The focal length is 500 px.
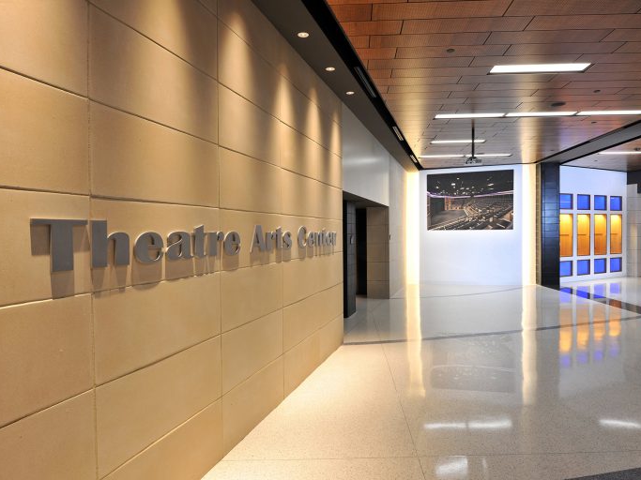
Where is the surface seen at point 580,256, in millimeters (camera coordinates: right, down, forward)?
(10222, 644, 19362)

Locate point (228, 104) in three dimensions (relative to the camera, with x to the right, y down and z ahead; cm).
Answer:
(-78, -115, 426)

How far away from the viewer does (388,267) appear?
14.3 m

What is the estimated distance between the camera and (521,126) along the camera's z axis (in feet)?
36.0

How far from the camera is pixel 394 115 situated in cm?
998

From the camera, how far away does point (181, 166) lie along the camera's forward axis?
139 inches

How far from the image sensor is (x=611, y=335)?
8.90m

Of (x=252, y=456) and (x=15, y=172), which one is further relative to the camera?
(x=252, y=456)

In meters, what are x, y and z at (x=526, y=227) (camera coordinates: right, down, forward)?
(7.51, -0.46, 17.98)

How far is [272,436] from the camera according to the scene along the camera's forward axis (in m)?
4.59

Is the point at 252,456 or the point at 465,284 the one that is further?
the point at 465,284

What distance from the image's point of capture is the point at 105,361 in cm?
273

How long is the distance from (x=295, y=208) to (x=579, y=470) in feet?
12.6

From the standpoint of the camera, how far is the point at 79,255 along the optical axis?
2.55 metres

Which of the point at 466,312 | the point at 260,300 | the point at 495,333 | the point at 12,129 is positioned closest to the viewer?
the point at 12,129

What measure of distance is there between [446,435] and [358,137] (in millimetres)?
6681

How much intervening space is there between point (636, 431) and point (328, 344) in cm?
410

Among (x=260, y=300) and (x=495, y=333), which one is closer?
(x=260, y=300)

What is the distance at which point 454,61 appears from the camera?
267 inches

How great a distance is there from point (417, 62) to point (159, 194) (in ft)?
15.7

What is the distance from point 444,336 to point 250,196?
566 cm

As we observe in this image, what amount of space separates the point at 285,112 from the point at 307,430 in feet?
11.2

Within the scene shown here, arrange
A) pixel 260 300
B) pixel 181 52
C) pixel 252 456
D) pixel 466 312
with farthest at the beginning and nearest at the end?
pixel 466 312, pixel 260 300, pixel 252 456, pixel 181 52
